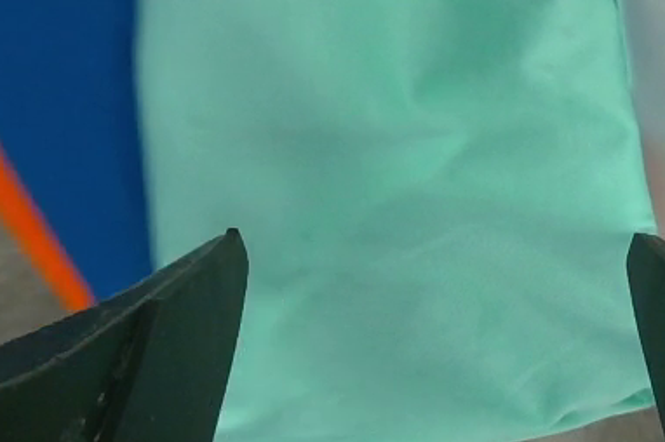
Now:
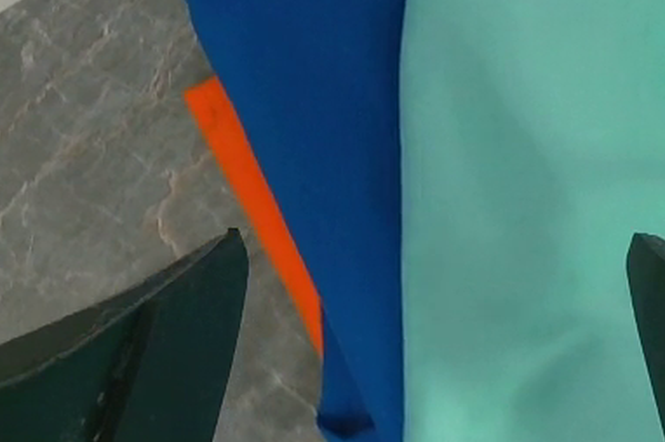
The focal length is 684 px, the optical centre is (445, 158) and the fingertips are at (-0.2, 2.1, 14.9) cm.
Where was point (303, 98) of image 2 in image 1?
[51, 111]
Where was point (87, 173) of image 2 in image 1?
out of view
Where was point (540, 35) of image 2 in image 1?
[258, 40]
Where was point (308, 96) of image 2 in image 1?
[56, 109]
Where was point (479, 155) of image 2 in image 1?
[215, 143]
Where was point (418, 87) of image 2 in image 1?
[154, 92]
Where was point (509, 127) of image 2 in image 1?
[240, 117]
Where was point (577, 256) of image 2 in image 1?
[308, 218]
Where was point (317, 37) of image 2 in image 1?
[60, 56]
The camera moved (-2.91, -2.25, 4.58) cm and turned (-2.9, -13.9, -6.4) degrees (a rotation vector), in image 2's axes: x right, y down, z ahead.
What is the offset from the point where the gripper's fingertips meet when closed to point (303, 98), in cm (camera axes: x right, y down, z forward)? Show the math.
In image 1: (51, 111)
Lens distortion: too large to triangulate
Estimated depth ≈ 21.1 cm
Right of the camera = (x − centre x) × depth ÷ focal length = (303 − 445) × 21.1 ÷ 684 = -4.4 cm
Down from the camera = (y − centre y) × depth ÷ focal length = (98 − 158) × 21.1 ÷ 684 = -1.9 cm
Offset = (right, down, depth) − fingertips = (-4.4, -1.9, 21.1) − (-0.2, 2.1, 14.9) = (-4.2, -4.0, 6.2) cm
Between the fingers? no
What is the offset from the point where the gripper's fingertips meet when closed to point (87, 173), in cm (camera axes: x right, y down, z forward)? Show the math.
In image 1: out of view, so can't triangulate
Estimated depth ≈ 26.3 cm
Right of the camera = (x − centre x) × depth ÷ focal length = (87 − 445) × 26.3 ÷ 684 = -13.8 cm
Down from the camera = (y − centre y) × depth ÷ focal length = (173 − 158) × 26.3 ÷ 684 = 0.6 cm
Offset = (right, down, depth) − fingertips = (-13.8, 0.6, 26.3) − (-0.2, 2.1, 14.9) = (-13.6, -1.5, 11.4) cm
Between the fingers? no
